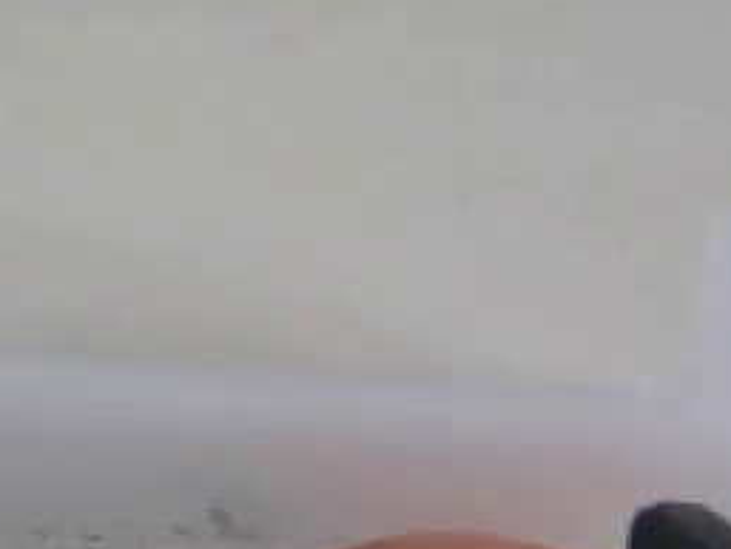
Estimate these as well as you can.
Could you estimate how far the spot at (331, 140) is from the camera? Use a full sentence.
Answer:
The range from the camera to the spot at (331, 140) is 23 cm.
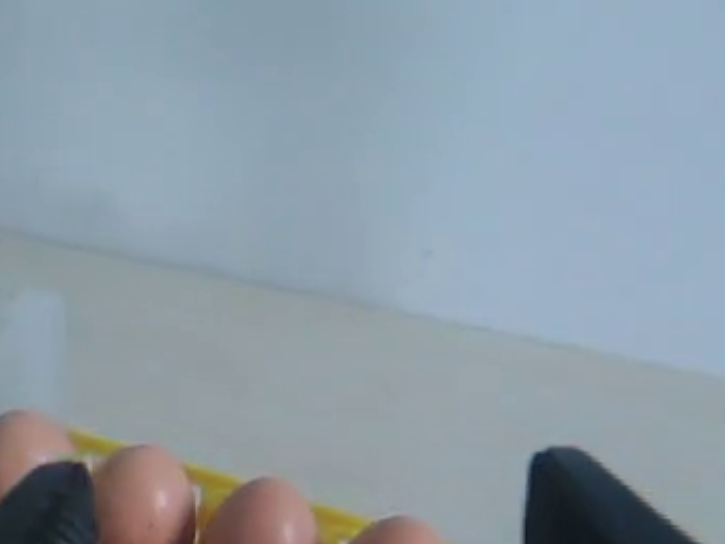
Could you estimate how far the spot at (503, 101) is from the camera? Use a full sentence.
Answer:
The range from the camera to the spot at (503, 101) is 55 cm.
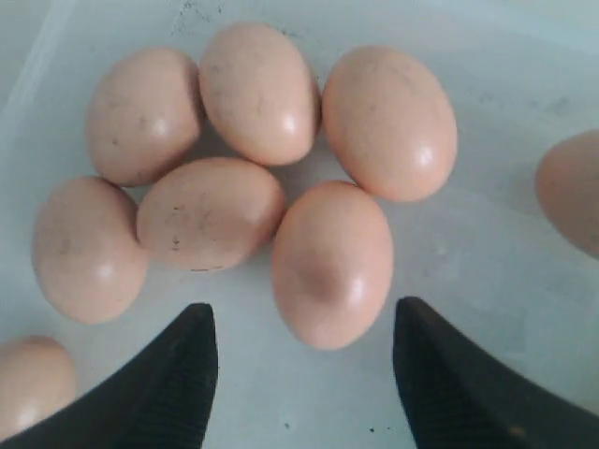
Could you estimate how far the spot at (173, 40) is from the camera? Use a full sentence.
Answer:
The range from the camera to the spot at (173, 40) is 21 cm.
